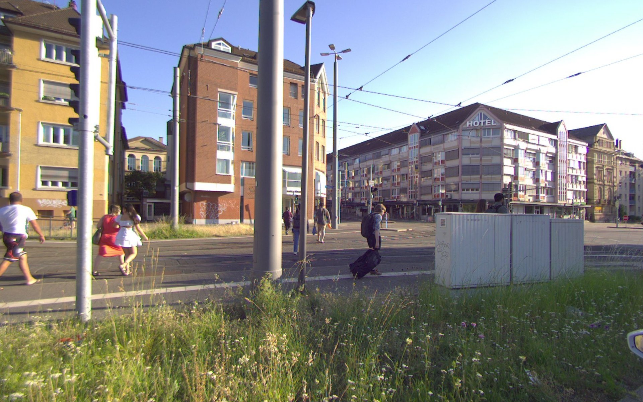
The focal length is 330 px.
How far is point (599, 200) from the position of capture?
244ft

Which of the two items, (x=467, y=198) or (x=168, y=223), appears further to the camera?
(x=467, y=198)

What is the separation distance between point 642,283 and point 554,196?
71905 millimetres

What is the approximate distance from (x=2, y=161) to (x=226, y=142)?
703 inches

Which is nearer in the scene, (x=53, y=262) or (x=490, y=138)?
(x=53, y=262)

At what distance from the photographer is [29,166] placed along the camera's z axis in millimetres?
25766

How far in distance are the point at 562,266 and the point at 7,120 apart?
35.0 metres

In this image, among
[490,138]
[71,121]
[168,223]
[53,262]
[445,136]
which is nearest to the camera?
[71,121]

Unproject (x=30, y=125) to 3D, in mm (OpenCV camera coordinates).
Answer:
(-22968, -5889, 25840)

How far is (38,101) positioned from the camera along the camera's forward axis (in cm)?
2603

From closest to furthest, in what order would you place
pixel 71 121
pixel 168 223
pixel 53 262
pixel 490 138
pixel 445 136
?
pixel 71 121, pixel 53 262, pixel 168 223, pixel 490 138, pixel 445 136

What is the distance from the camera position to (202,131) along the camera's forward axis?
32.6m

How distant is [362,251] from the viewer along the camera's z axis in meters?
7.05

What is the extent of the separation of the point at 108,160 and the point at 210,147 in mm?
9638

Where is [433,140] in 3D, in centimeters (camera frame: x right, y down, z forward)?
(2127, -1170, 6384)

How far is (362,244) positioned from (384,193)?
72.7 m

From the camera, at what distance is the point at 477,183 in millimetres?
57190

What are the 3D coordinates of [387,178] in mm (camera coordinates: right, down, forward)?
(14912, -5630, 77480)

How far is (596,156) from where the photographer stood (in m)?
75.5

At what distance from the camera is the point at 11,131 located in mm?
25221

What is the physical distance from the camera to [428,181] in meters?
65.4

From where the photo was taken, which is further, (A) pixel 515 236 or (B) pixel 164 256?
(B) pixel 164 256

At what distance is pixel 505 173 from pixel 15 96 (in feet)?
210
